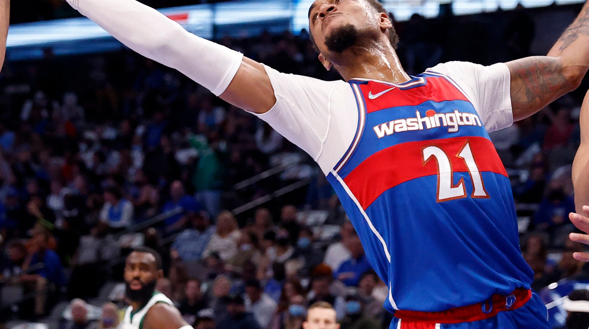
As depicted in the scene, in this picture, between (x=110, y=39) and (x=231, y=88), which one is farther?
(x=110, y=39)

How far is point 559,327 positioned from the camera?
9.99 metres

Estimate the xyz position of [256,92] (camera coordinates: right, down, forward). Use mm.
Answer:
(-141, -267, 3645)

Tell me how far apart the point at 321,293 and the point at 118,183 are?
6951 mm

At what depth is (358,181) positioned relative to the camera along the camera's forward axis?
11.9ft

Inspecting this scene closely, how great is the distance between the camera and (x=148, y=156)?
60.5 feet

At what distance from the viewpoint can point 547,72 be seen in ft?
13.6

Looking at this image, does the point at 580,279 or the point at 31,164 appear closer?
the point at 580,279

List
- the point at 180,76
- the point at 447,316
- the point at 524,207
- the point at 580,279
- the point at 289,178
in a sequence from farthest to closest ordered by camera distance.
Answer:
1. the point at 180,76
2. the point at 289,178
3. the point at 524,207
4. the point at 580,279
5. the point at 447,316

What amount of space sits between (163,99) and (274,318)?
966 cm

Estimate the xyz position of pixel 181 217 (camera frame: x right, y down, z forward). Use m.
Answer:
(-1.89, 0.88, 16.50)

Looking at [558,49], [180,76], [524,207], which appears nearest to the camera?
[558,49]

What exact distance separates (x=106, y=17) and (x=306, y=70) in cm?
1537

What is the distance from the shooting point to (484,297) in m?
3.43

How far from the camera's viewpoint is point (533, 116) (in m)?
16.0

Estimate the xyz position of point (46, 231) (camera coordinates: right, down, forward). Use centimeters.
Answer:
(-424, 115, 1692)

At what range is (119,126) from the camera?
21.0 metres

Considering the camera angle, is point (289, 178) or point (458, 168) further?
point (289, 178)

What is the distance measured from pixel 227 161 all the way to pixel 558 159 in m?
5.99

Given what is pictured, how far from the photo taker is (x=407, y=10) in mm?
19677

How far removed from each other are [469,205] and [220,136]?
48.8ft

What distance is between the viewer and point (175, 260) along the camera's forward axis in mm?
14054

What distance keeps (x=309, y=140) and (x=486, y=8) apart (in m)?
15.7
